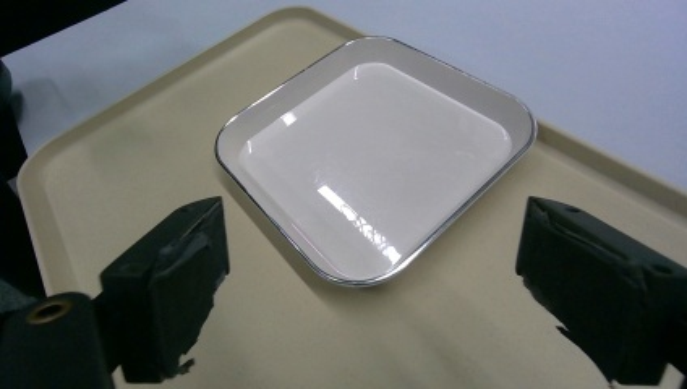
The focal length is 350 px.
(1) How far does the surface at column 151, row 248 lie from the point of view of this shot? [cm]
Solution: About 6.8 cm.
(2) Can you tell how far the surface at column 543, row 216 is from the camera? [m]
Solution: About 0.082 m.
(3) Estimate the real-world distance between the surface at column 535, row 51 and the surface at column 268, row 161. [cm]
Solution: About 20.7 cm.
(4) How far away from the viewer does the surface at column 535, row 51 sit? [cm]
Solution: About 25.4 cm.
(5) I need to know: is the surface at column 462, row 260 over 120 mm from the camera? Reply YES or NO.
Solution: YES.
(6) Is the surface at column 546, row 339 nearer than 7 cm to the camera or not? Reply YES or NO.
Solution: NO.
